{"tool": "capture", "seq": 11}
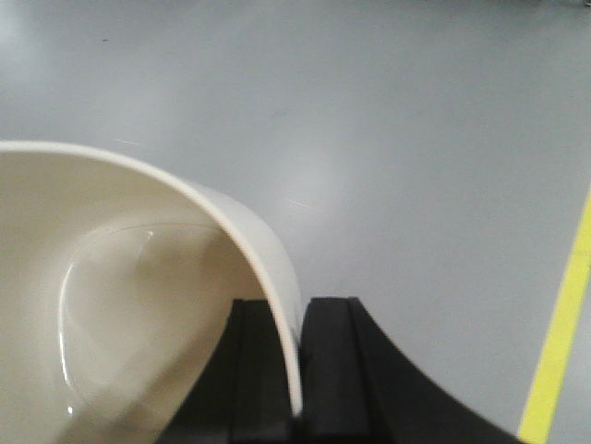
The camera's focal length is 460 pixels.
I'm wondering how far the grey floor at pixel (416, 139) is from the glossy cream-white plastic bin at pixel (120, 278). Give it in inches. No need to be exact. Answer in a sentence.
Taking depth into account, the glossy cream-white plastic bin at pixel (120, 278) and the grey floor at pixel (416, 139) are 57 inches apart.
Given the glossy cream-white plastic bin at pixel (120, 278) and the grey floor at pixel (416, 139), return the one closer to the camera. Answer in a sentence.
Comparing the glossy cream-white plastic bin at pixel (120, 278) and the grey floor at pixel (416, 139), the smaller distance from the camera belongs to the glossy cream-white plastic bin.
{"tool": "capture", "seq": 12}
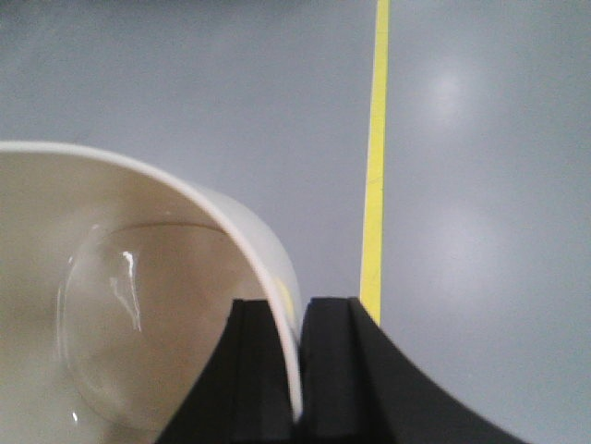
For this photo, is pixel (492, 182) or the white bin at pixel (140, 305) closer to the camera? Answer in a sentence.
Of pixel (492, 182) and the white bin at pixel (140, 305), nearest the camera position is the white bin at pixel (140, 305).
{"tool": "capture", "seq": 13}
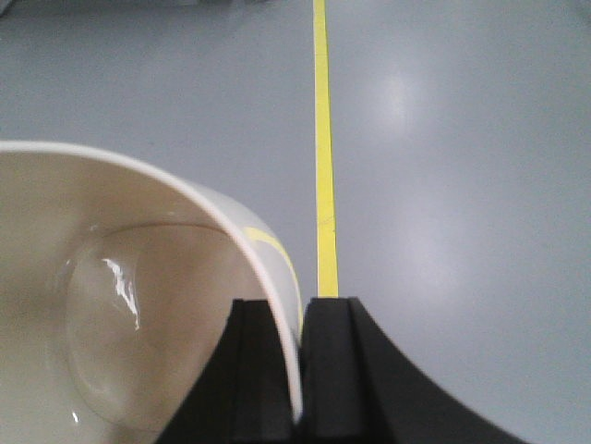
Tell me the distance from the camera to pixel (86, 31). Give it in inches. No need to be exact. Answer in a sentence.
Seen from the camera, pixel (86, 31) lies at a depth of 85 inches.
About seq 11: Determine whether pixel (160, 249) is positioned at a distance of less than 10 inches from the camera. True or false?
true
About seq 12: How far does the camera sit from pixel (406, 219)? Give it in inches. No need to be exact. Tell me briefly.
The camera's distance to pixel (406, 219) comes out to 54 inches.
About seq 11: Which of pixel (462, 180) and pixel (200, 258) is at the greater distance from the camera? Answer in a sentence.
Comparing pixel (462, 180) with pixel (200, 258), the object at greater depth is pixel (462, 180).
